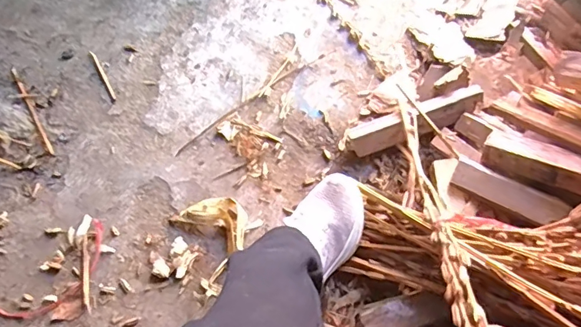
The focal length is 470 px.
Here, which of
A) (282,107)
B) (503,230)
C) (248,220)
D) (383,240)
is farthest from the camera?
(282,107)

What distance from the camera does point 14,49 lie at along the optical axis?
0.87 m

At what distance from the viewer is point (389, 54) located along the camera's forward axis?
89.7 centimetres

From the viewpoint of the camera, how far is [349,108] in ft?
2.82

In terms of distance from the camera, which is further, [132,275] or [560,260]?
[132,275]

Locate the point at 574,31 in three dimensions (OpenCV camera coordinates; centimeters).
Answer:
(50.4, -23.4, 83.0)

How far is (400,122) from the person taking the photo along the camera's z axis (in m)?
0.78

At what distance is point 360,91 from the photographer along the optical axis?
2.857ft

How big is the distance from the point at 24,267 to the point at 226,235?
12.51 inches

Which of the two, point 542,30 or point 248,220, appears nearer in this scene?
point 248,220

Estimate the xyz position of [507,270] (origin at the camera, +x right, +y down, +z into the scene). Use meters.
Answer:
(0.259, 0.128, 0.558)

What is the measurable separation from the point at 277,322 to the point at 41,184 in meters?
0.61

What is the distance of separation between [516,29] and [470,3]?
0.11m

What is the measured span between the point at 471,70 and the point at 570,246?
0.39 metres

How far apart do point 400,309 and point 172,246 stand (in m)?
0.37

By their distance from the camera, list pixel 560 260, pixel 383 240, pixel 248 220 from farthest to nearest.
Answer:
pixel 248 220 → pixel 383 240 → pixel 560 260

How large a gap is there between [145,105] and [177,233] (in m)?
0.24

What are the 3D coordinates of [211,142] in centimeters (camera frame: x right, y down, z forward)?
(-13.9, -3.7, 82.9)

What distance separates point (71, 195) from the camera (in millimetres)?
776

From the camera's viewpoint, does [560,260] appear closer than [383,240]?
Yes

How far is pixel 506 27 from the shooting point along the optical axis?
87.9 cm

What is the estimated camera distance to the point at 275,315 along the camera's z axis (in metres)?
0.34

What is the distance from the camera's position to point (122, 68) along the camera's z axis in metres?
0.86
